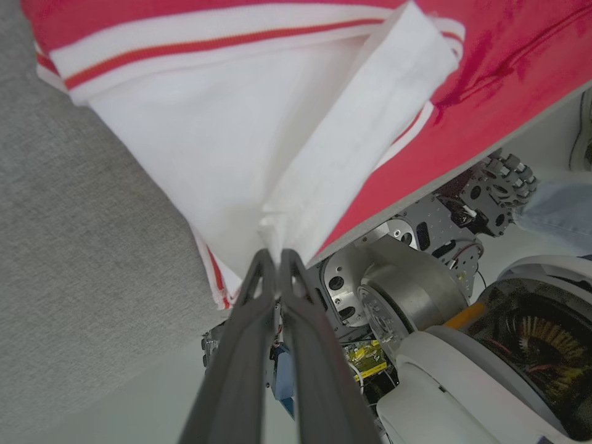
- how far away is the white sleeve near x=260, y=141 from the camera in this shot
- roughly 14.5 centimeters
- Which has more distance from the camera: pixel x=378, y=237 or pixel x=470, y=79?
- pixel x=378, y=237
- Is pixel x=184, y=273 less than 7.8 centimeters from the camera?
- nope
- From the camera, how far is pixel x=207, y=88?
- roughly 13.2 centimeters
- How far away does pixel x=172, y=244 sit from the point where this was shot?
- roughly 17.0 centimeters
